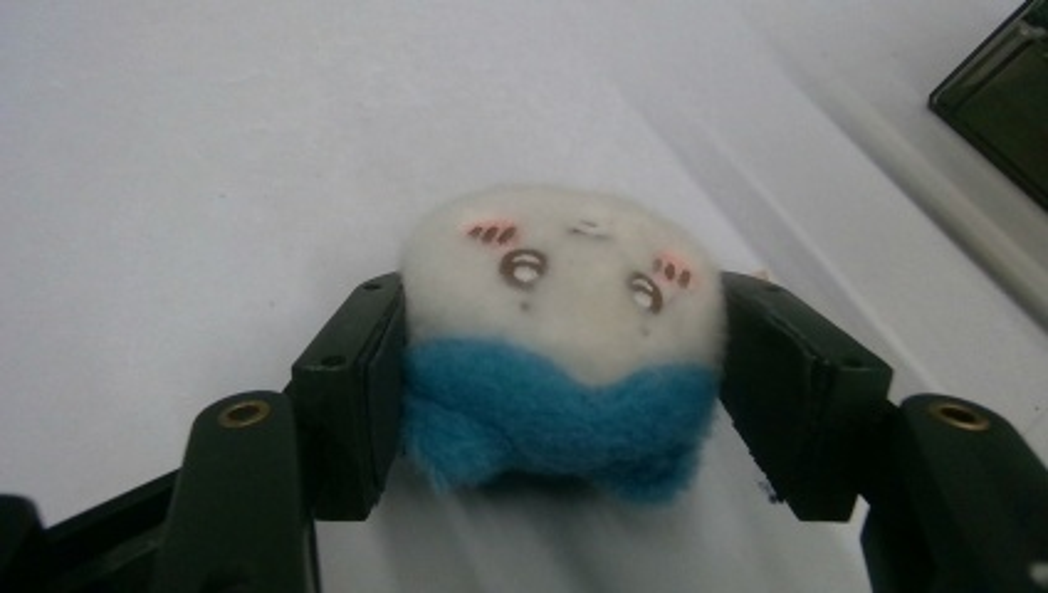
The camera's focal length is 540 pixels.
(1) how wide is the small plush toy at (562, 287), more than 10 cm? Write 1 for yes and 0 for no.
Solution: 0
